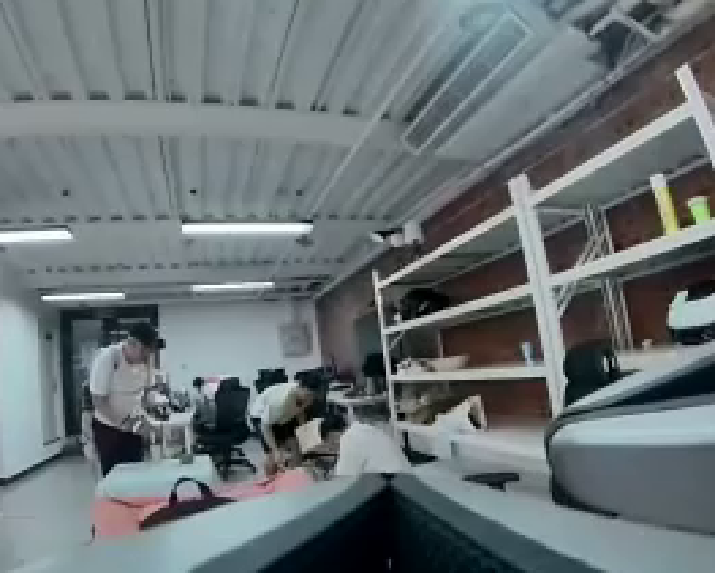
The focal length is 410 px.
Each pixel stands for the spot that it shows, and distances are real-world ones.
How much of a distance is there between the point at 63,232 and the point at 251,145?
181.9cm

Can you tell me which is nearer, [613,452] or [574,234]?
[613,452]

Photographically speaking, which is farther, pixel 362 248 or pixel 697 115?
pixel 362 248

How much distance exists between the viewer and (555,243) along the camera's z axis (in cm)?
254.1

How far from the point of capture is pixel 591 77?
200.1cm

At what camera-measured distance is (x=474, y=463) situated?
11.224 ft

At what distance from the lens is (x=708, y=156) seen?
1.524 meters

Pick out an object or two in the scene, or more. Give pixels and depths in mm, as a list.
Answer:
- armchair (118, 520): 934 mm

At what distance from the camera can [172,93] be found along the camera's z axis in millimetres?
2341

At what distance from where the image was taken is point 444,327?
3.842 meters

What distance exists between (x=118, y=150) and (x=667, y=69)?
12.079ft

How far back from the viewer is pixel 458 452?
3.769m

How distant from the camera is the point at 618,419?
0.101 meters

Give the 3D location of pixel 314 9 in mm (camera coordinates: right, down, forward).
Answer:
(-236, -1417, 1847)

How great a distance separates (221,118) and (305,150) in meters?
0.913

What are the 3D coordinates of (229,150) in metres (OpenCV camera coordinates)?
(-1.030, -1.083, 3.124)

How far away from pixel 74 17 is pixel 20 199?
8.062 feet

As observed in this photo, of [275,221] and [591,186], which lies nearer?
[591,186]
